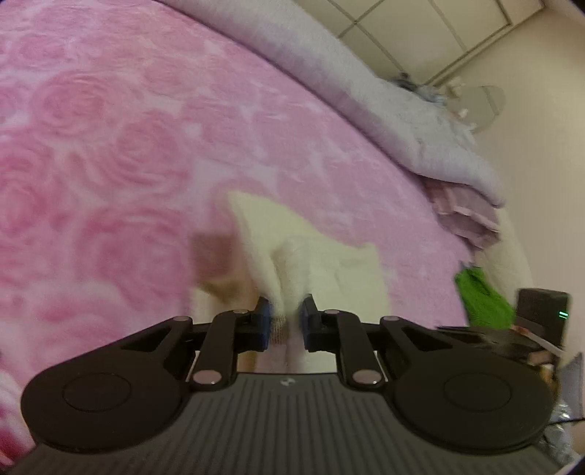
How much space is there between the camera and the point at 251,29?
478 millimetres

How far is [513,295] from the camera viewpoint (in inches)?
35.51

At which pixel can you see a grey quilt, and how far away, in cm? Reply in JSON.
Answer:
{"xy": [420, 124], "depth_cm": 89.7}

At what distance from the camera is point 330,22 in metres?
1.404

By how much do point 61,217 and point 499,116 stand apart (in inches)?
83.90

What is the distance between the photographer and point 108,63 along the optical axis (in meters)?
0.245

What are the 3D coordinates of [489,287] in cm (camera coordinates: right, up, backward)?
(73.5, -17.0, -78.3)

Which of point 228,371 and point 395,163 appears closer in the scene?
point 228,371

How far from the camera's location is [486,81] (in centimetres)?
137.5

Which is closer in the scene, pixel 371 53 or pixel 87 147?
pixel 87 147

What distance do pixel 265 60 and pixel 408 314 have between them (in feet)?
2.002

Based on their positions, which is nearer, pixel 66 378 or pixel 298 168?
pixel 66 378

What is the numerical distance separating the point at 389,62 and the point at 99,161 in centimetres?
212.4

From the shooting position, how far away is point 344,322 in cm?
9.9

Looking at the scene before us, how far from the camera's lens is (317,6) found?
1.303 meters

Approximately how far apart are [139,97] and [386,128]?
0.661 metres

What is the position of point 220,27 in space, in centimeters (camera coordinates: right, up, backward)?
(-14.1, 46.8, -46.4)

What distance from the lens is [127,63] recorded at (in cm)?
26.8

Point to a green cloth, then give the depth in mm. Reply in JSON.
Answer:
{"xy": [482, 297], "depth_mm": 735}

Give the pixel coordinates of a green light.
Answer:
[563,315]
